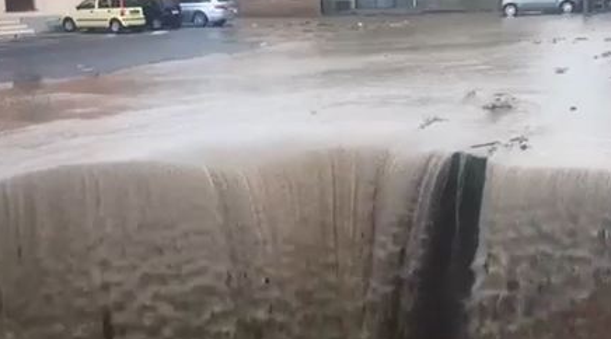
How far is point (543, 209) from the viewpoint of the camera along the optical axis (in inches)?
343

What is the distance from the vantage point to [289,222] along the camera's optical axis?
9.35 meters

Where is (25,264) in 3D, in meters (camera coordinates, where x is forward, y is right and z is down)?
(8.92, -2.49, 0.84)

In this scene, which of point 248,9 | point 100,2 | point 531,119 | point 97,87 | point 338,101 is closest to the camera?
point 531,119

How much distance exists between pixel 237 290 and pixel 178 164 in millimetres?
1378

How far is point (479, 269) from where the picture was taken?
29.7 feet

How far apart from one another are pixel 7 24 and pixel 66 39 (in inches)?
133

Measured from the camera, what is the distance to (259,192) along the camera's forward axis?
9346 millimetres

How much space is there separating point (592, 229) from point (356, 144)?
2685 mm

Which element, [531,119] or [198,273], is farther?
[531,119]

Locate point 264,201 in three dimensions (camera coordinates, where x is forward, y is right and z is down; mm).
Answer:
(9305, -384, 294)

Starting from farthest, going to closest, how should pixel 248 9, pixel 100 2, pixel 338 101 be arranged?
pixel 248 9
pixel 100 2
pixel 338 101

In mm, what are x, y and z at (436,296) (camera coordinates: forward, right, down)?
(9262, 1218, 1179)

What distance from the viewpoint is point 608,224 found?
841 cm

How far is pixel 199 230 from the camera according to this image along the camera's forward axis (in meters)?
9.15

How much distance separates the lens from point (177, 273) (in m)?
9.17

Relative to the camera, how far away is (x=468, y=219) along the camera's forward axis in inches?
360

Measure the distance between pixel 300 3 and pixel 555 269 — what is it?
4305 cm

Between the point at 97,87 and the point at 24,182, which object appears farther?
the point at 97,87

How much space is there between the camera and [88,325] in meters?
8.98

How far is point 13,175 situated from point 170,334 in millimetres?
2131

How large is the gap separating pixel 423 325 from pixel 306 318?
1098 millimetres

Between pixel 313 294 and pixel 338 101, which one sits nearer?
pixel 313 294
